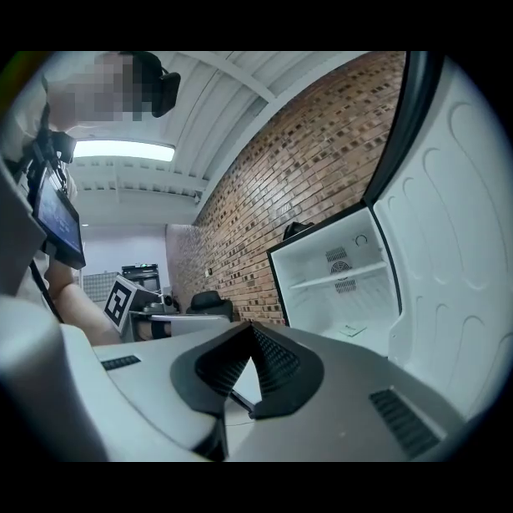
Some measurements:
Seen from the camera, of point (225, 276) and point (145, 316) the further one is point (225, 276).
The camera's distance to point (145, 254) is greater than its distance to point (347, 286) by four hundred fifteen centimetres.
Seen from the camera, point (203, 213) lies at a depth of one hundred eighty-two centimetres.
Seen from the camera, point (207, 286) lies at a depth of one hundred eighty-four centimetres.
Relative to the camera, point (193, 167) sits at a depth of one hundred fifty-two centimetres.
